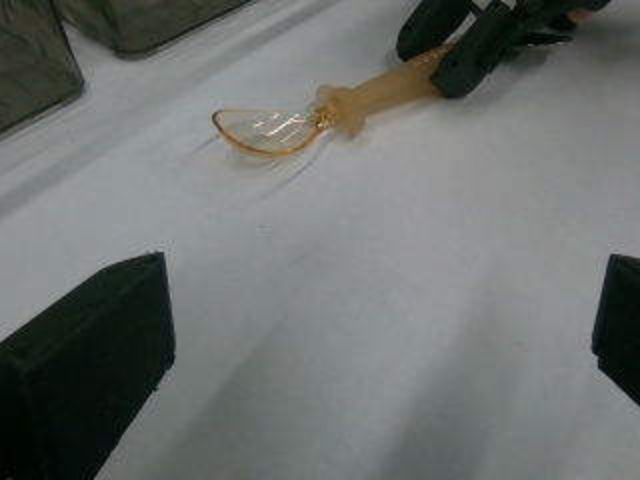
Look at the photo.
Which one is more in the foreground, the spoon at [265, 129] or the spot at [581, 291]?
spot at [581, 291]
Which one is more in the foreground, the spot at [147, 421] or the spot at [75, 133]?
spot at [147, 421]
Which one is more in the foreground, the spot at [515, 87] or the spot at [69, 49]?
spot at [69, 49]
